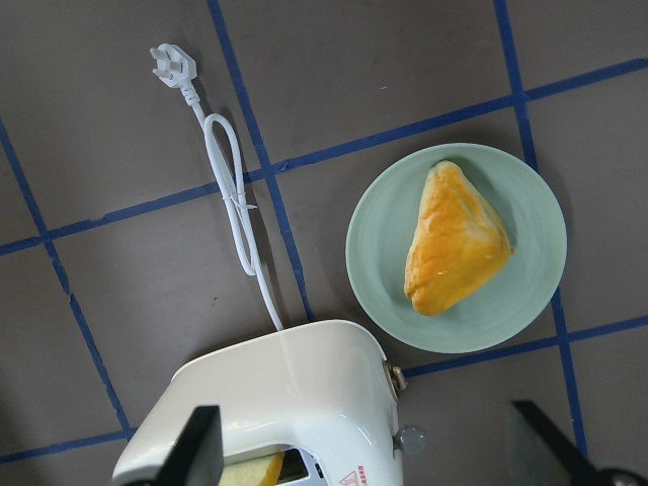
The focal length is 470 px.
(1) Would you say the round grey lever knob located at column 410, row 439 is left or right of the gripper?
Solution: right
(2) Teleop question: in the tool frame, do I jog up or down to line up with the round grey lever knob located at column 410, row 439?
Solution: down
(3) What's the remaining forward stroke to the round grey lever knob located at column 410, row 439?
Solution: ~18.7 centimetres
